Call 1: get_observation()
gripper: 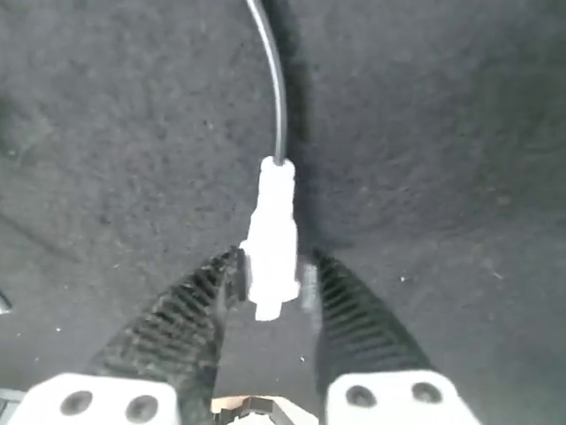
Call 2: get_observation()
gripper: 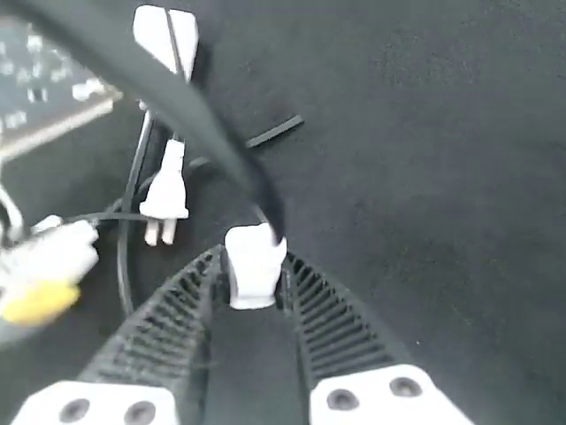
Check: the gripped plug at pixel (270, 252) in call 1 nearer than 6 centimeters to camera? No.
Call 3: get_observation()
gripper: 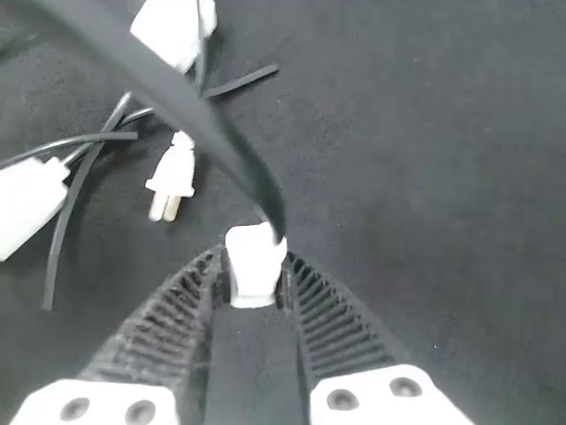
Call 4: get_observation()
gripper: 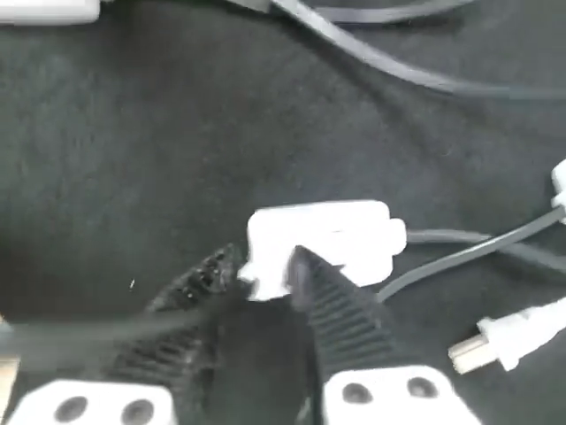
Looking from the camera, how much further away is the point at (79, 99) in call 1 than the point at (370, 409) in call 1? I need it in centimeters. Roughly 3.1 centimeters.
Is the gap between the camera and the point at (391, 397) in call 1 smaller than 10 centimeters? Yes.
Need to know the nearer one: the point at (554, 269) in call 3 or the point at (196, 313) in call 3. The point at (196, 313) in call 3.
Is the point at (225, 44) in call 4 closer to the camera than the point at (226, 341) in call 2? Yes.
